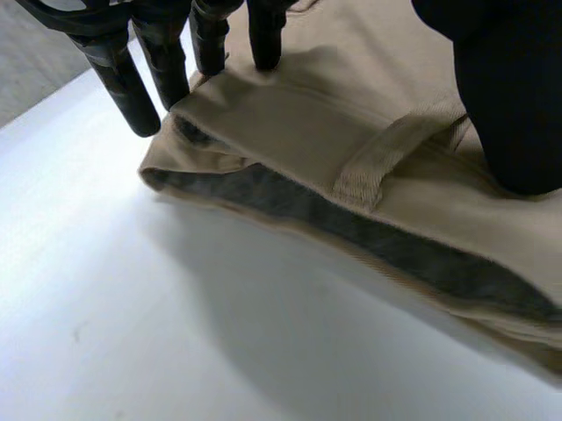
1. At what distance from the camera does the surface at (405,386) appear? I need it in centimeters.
19.0
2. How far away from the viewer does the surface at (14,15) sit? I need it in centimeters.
48.8
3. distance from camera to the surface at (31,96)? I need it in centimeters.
52.7
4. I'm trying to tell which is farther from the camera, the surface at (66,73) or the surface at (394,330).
surface at (66,73)
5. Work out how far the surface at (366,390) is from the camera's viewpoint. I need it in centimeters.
19.2
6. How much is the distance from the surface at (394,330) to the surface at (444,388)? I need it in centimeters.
3.9
